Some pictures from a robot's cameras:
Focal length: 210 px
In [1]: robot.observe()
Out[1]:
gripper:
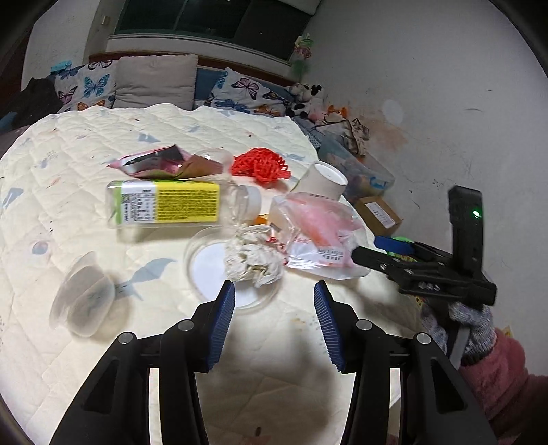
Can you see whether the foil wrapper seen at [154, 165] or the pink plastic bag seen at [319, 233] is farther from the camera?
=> pink plastic bag
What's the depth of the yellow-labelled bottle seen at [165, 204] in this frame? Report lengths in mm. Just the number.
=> 170
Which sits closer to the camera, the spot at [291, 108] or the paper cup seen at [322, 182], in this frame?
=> paper cup seen at [322, 182]
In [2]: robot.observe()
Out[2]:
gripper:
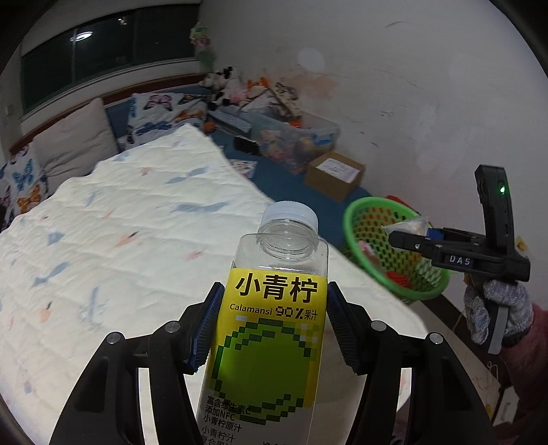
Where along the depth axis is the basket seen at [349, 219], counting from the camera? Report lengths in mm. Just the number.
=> 390
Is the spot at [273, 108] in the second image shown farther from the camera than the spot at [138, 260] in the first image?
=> Yes
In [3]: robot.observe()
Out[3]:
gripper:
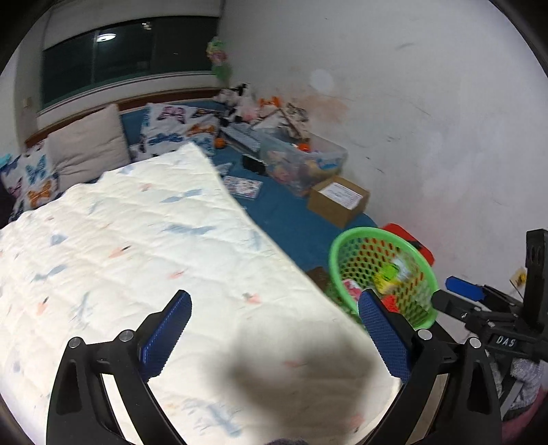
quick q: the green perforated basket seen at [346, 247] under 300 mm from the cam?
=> No
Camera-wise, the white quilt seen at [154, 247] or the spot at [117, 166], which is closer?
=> white quilt seen at [154, 247]
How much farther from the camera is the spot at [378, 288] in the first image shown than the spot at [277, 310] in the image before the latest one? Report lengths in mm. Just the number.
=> 179
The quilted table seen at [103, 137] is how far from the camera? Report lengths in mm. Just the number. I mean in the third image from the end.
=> 269
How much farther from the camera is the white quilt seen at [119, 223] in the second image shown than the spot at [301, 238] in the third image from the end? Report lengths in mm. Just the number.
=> 45
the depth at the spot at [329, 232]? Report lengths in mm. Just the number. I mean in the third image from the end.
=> 230
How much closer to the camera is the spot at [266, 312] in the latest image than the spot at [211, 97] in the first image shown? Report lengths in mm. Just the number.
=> 1007
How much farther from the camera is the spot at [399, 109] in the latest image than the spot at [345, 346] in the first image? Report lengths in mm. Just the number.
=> 623
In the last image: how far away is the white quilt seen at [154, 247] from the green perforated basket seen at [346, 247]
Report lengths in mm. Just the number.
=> 379
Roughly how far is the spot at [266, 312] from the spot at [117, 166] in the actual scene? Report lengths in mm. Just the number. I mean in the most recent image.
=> 1473
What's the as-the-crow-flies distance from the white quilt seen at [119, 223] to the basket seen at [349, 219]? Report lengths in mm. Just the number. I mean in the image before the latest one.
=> 409
